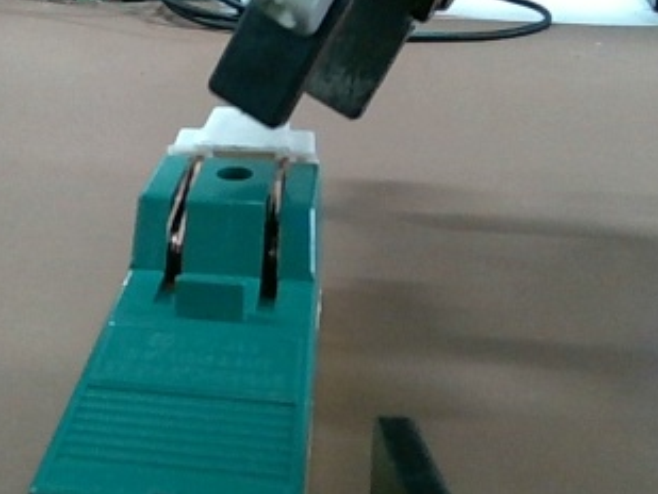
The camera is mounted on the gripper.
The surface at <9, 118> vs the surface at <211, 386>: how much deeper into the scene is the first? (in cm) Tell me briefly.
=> 22 cm farther.
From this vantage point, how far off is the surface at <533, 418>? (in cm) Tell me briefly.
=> Somewhere near 20 cm.
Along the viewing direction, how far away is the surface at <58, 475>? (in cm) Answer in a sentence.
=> Its depth is about 13 cm.
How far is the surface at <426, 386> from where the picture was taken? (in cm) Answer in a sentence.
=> It's roughly 21 cm from the lens.
